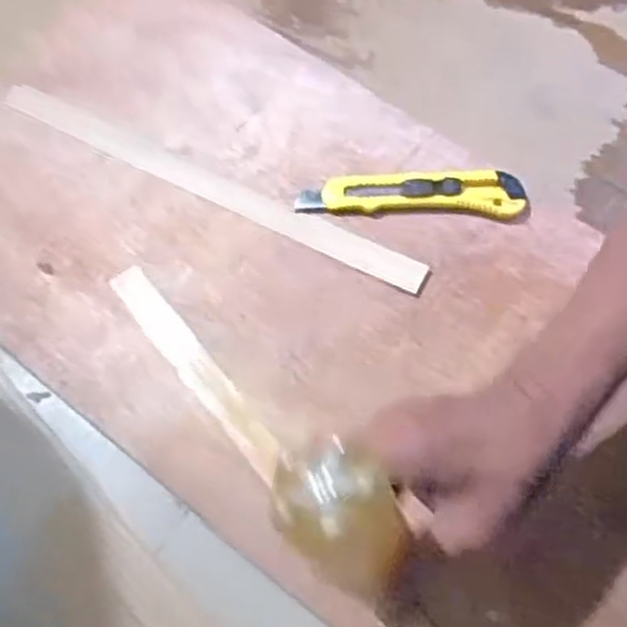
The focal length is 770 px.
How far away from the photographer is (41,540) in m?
0.502

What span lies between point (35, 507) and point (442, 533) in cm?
28.6

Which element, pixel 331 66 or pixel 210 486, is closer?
pixel 210 486

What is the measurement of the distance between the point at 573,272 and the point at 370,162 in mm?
169

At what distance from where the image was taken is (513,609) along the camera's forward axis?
44.9 centimetres

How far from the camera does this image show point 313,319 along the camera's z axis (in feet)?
1.729

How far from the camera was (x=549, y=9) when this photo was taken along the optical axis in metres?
0.651

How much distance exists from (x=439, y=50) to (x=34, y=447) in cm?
43.6

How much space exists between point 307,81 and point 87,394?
0.297 m

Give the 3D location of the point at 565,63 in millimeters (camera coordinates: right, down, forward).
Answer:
(207, -206, 628)

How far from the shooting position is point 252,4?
25.88 inches

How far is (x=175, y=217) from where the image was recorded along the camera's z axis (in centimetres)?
57.1

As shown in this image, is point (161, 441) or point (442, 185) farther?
point (442, 185)

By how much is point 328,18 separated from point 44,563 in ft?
1.580

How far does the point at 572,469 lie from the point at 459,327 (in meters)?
0.120

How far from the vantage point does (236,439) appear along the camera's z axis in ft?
1.619

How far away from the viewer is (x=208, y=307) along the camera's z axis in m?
0.536

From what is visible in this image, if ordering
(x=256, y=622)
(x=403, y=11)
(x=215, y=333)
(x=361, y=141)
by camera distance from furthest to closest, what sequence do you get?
(x=403, y=11), (x=361, y=141), (x=215, y=333), (x=256, y=622)

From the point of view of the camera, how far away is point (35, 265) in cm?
55.7

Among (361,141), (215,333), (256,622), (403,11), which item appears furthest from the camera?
(403,11)

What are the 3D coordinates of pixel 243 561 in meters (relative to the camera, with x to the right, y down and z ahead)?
(-0.044, 0.156, 0.483)

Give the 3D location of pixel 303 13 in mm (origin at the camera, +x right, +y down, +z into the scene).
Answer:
(-8, -257, 661)
